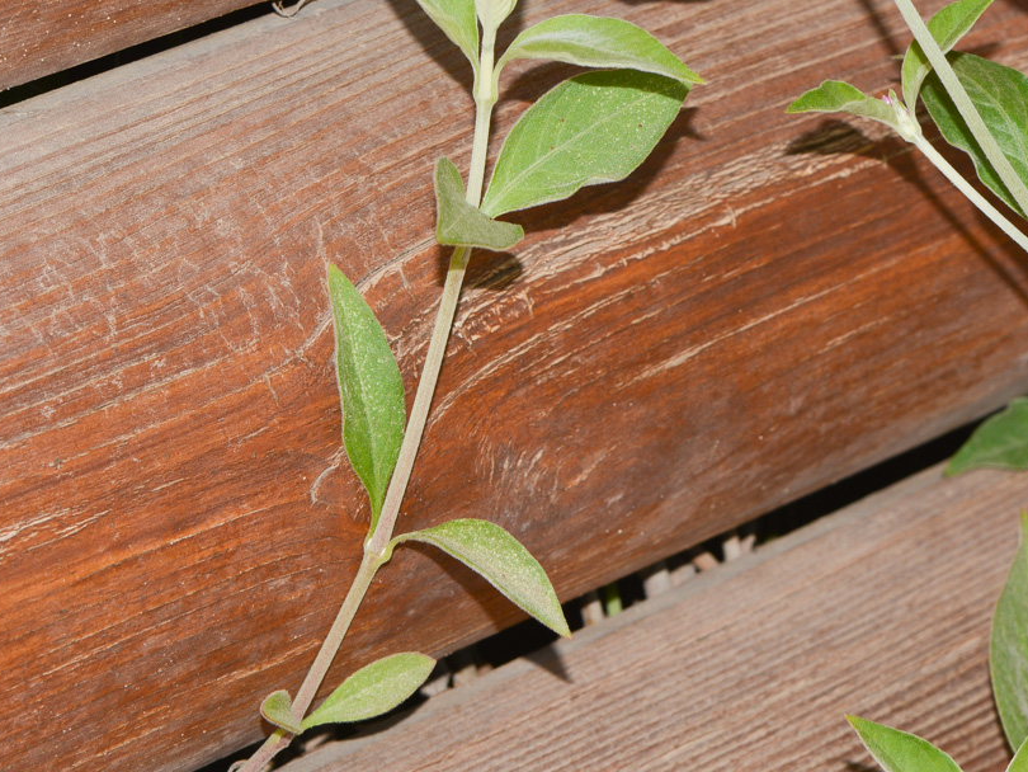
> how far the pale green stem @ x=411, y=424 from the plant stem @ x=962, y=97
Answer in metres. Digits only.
0.149
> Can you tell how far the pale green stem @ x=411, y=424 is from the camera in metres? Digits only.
0.435
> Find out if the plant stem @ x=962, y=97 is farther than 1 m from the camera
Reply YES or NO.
NO
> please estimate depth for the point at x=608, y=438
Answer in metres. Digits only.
0.472
